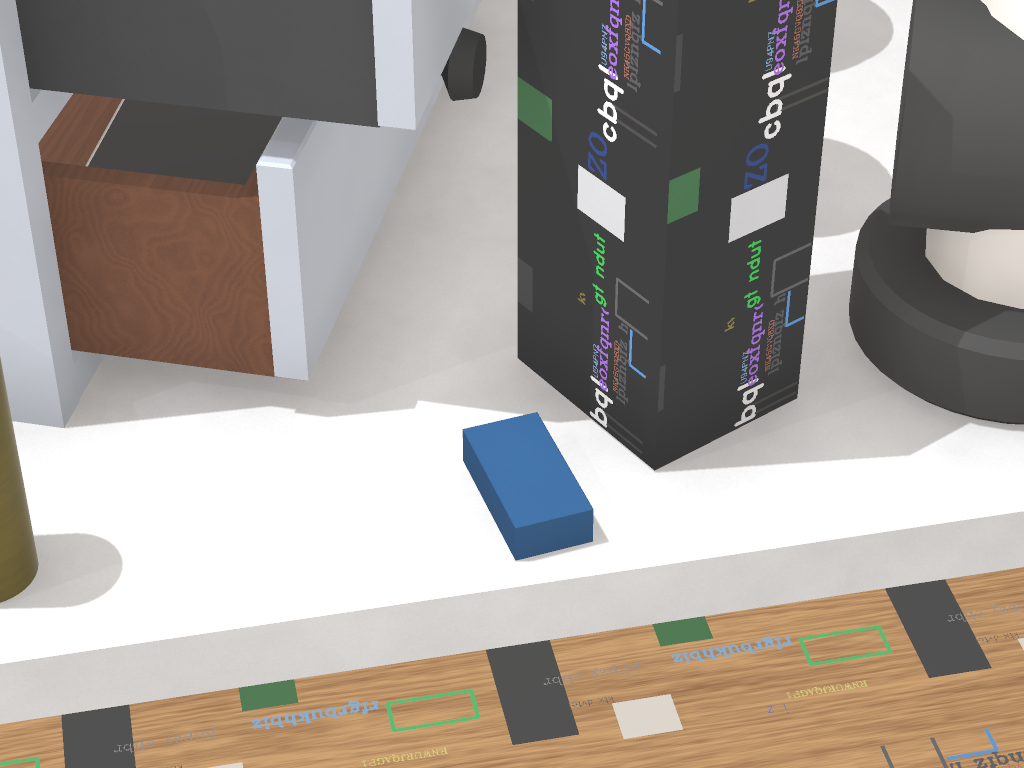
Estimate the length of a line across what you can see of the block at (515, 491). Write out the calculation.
Physical span ~ 3.0 cm
Edge pixels: (487, 506), (567, 464)
Span in the image = sqrt((567 - 487)**2 + (506 - 464)**2) = 90 px
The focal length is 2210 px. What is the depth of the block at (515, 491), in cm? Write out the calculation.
Depth = focal length * physical span / span in the image = 2210 * 3.0 / 90 = 73.7 cm
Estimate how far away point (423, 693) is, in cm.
152.4
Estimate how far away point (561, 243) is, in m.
0.735
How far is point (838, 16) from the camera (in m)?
0.983
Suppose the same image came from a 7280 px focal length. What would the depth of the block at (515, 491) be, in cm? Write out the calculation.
Depth = focal length * physical span / span in the image = 7280 * 3.0 / 90 = 242.7 cm
